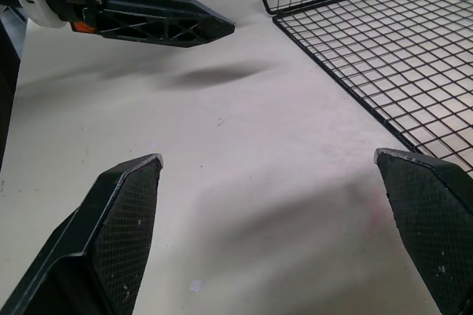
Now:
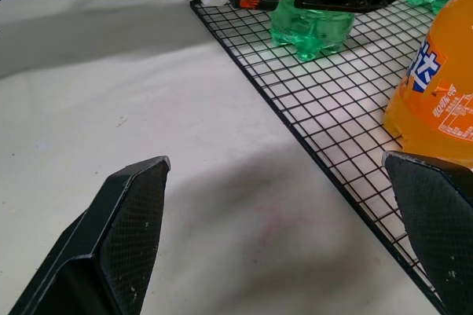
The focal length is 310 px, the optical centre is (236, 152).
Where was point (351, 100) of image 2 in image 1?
[449, 97]
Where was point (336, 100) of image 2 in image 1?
[432, 97]
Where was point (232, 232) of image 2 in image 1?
[335, 221]
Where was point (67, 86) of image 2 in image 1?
[170, 95]
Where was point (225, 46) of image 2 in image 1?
[310, 54]
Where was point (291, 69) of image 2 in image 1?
[378, 71]
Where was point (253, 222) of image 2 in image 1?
[356, 213]
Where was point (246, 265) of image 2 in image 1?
[353, 253]
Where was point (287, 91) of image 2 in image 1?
[378, 91]
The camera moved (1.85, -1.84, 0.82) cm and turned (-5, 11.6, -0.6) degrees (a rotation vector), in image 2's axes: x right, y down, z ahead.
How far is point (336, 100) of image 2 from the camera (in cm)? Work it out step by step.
Match in image 1: (432, 97)
Lens distortion: small
Corrected for the turn = (432, 97) rotated by (5, -11.6, 0.6) degrees = (356, 77)
Disparity in y = 77 - 100 = -23 px
Pixels from centre = 77 - 152 = -75 px
Depth = (focal length * move down - pixels from centre * move ahead) / disparity = (310 * (-1.84) - (-75) * 0.82) / (-23) = (-570.4 - (-61.5)) / (-23) = -508.9 / (-23) = 22.1 cm
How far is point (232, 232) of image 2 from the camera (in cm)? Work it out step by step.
Match in image 1: (335, 221)
Lens distortion: small
Corrected for the turn = (335, 221) rotated by (5, -11.6, 0.6) degrees = (268, 191)
Disparity in y = 191 - 232 = -41 px
Pixels from centre = 191 - 152 = 39 px
Depth = (focal length * move down - pixels from centre * move ahead) / disparity = (310 * (-1.84) - 39 * 0.82) / (-41) = (-570.4 - 31.98) / (-41) = -602.38 / (-41) = 14.7 cm
